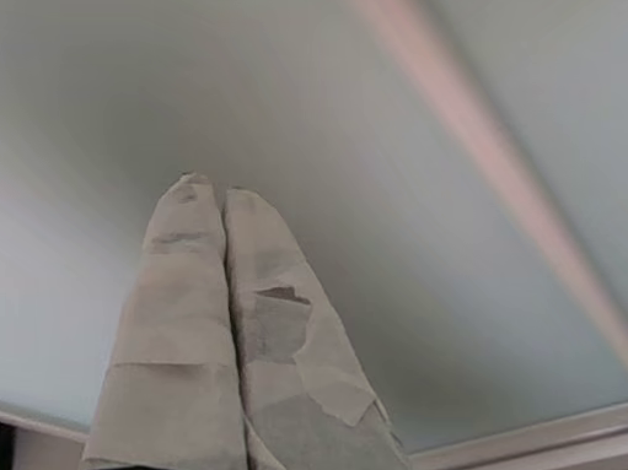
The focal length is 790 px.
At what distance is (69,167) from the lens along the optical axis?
335 mm

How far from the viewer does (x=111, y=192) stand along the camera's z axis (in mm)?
355

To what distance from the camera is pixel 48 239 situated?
1.260 ft

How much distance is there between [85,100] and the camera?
0.300 metres

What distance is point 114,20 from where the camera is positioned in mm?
267

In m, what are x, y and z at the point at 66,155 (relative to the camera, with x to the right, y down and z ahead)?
(-0.105, -0.034, 0.328)

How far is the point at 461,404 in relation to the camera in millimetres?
718

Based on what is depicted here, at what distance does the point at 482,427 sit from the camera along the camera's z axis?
795 mm

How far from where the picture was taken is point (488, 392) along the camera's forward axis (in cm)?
69.1

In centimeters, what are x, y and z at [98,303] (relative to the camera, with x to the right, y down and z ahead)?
(-12.6, 4.1, 45.1)

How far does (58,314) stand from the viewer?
456mm
